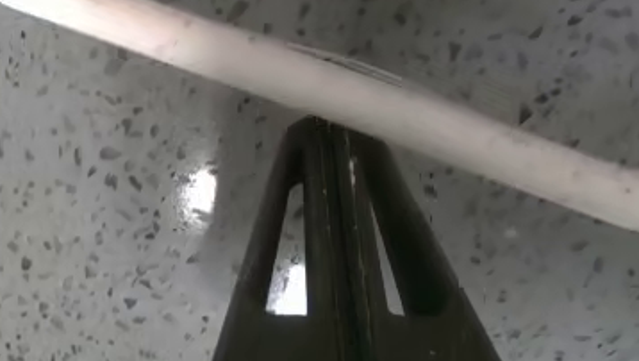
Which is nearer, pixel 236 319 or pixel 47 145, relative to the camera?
pixel 236 319

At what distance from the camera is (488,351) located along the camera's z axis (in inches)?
3.10

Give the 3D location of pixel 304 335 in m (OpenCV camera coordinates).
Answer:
(-0.002, 0.021, 0.079)

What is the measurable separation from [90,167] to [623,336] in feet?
0.452

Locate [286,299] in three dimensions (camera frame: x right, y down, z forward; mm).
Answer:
(-9, 30, 149)

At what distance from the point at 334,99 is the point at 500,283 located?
0.228ft

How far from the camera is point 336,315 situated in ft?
0.271

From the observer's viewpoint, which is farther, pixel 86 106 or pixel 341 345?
pixel 86 106

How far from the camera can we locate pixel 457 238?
143mm

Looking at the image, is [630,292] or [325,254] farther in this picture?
[630,292]

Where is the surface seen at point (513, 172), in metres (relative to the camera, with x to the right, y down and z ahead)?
(0.035, -0.002, 0.106)

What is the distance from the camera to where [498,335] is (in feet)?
0.485

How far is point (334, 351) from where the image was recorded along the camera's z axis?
3.07 inches

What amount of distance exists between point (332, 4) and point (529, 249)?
0.074 metres

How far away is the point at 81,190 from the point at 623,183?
0.393 ft

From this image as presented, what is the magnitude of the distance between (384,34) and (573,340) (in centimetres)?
8.8

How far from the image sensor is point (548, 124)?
13.6 centimetres

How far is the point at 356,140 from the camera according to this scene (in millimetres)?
114

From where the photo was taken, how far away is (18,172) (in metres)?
0.142

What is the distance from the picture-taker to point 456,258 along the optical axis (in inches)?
5.66
